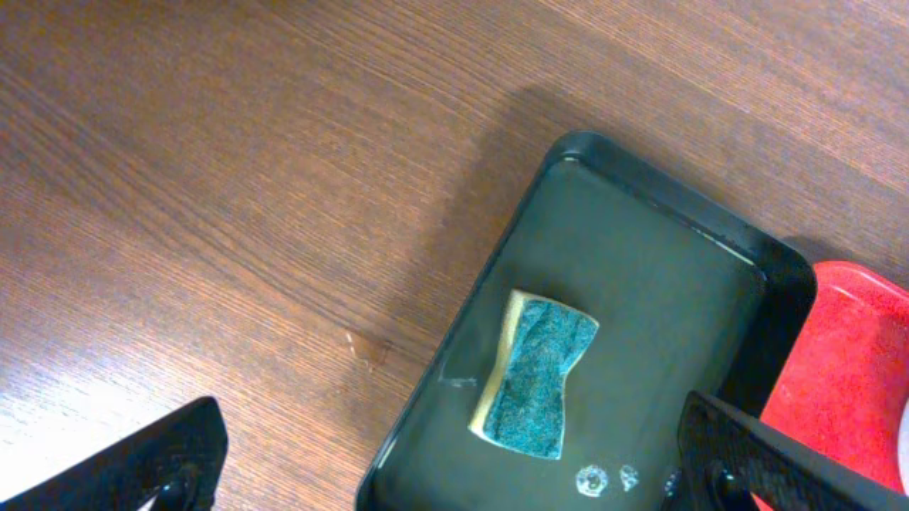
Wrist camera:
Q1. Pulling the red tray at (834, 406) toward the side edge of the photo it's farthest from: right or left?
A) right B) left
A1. B)

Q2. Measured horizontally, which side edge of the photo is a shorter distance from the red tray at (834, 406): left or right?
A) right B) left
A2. A)

